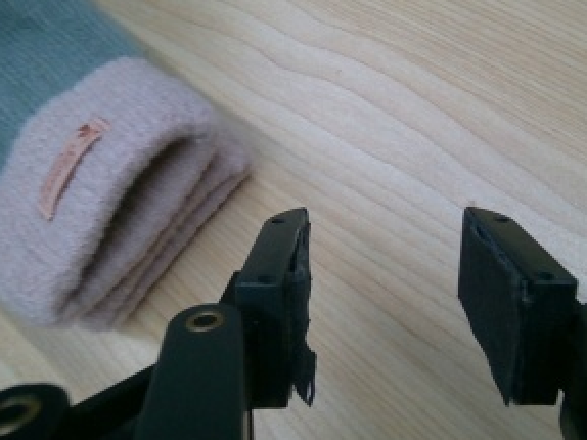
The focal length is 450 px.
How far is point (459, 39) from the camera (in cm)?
17.9
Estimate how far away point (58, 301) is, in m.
0.116
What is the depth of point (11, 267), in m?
0.119
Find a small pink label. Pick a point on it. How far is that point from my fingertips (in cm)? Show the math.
Where the fingertips would meet: at (384, 238), depth: about 11.2 cm
Small pink label: at (88, 134), depth: about 12.7 cm
Forward = object depth - fingertip depth = 12.7 - 11.2 = 1.5 cm
Right of the fingertips: about -8.3 cm
Down from the fingertips: about -2.9 cm
Total distance = sqrt(forward^2 + right^2 + down^2) = sqrt(1.5^2 + (-8.3)^2 + (-2.9)^2) = 8.9 cm
